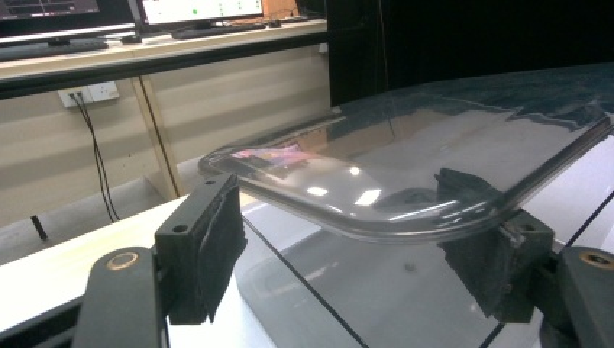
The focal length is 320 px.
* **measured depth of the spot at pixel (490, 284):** 0.08 m
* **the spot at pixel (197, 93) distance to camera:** 1.36 m
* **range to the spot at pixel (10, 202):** 1.07 m
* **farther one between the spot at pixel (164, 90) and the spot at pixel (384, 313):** the spot at pixel (164, 90)
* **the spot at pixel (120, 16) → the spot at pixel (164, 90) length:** 0.42 m
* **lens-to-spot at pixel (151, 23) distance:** 1.42 m
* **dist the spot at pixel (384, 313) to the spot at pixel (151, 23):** 1.63 m
